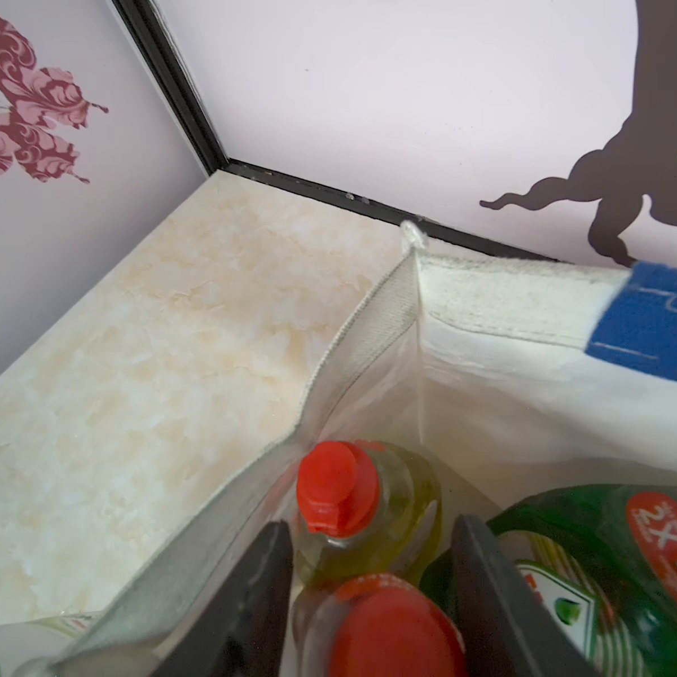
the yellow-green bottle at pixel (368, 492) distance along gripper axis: 3 cm
